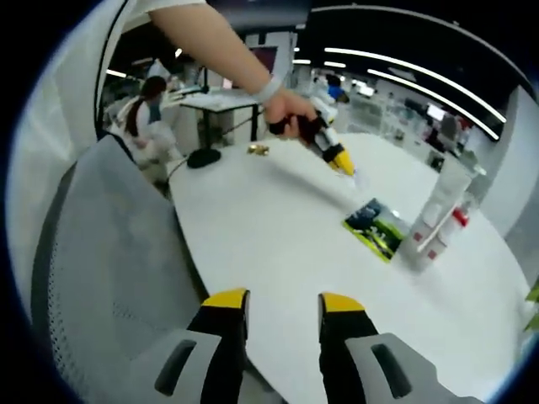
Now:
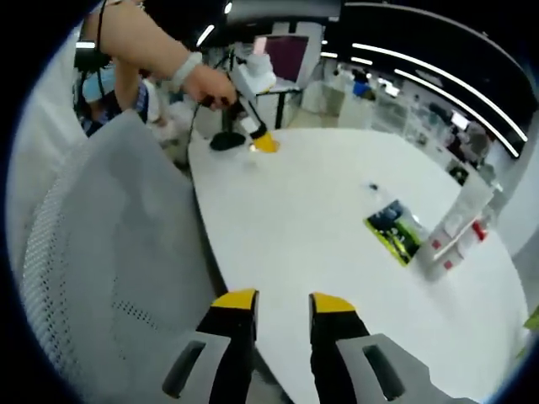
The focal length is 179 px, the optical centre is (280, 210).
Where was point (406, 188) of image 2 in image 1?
[385, 186]
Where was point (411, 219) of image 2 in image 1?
[390, 215]
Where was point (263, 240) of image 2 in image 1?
[243, 250]
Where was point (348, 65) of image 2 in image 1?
[321, 70]
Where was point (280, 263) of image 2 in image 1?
[262, 271]
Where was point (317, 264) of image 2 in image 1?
[297, 269]
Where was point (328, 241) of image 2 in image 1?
[307, 245]
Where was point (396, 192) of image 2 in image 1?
[374, 190]
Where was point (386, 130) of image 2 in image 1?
[362, 131]
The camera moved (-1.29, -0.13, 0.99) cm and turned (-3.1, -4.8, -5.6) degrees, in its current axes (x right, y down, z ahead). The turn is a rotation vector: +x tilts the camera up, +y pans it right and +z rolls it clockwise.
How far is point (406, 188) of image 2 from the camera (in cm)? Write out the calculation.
Match in image 1: (385, 186)
Lens distortion: too large to triangulate
Depth by eye: about 41.9 cm
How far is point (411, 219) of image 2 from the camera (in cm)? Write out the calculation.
Match in image 1: (390, 215)
Lens distortion: too large to triangulate
Depth by eye: about 32.1 cm
